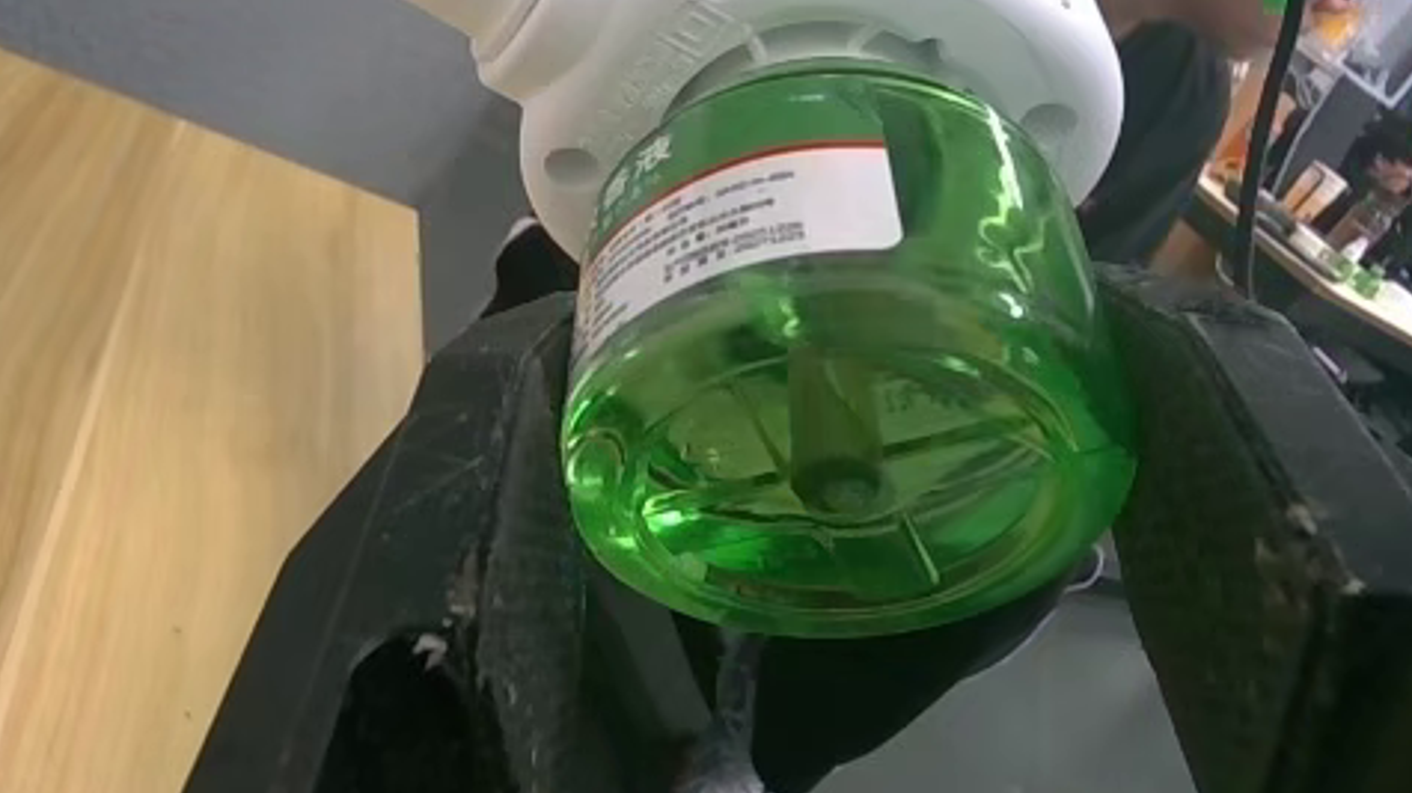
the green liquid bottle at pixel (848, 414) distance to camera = 8 cm
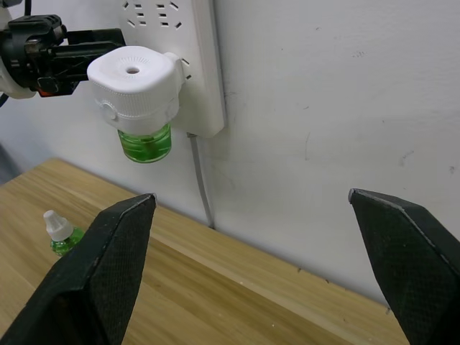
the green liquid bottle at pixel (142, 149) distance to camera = 23 cm
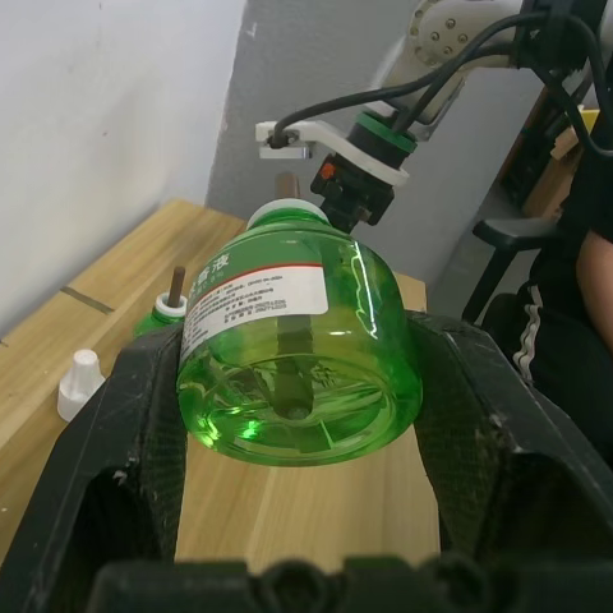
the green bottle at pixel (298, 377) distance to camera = 8 cm
